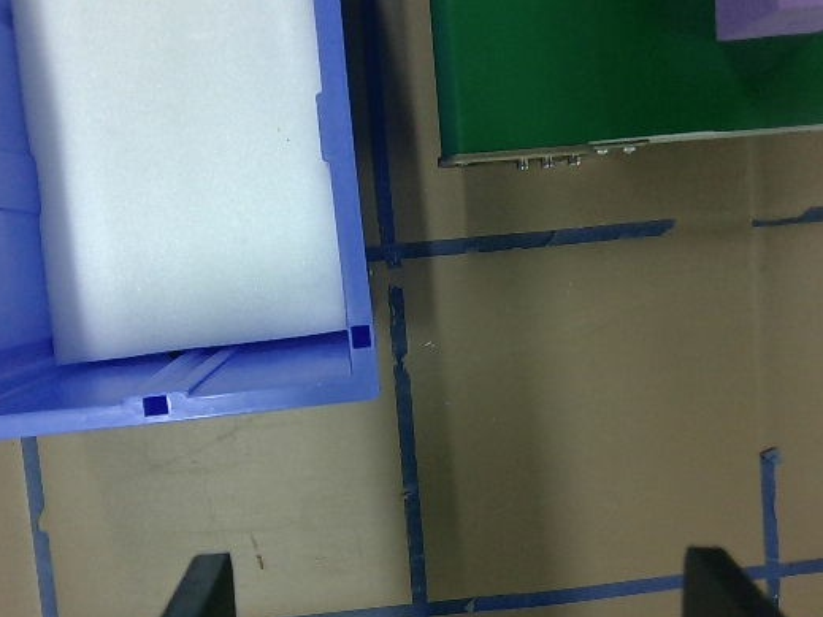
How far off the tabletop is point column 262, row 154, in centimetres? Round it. 3
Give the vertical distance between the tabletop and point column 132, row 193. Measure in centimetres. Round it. 3
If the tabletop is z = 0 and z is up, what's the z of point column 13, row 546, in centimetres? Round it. 0
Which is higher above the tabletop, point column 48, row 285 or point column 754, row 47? point column 754, row 47
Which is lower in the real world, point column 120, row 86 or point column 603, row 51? point column 120, row 86
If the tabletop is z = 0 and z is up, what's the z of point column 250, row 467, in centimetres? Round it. 0
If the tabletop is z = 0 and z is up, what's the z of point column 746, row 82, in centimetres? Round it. 7
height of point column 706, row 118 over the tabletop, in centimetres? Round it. 7
